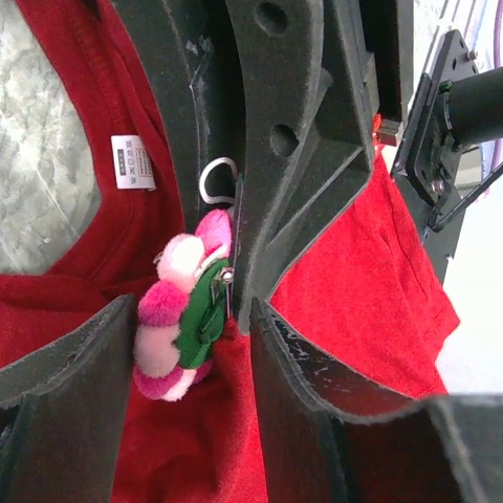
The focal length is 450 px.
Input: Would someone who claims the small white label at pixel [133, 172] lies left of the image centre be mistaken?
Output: no
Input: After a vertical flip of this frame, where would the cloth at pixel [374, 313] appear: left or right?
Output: right
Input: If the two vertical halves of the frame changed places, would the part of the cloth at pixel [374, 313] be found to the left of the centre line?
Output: yes
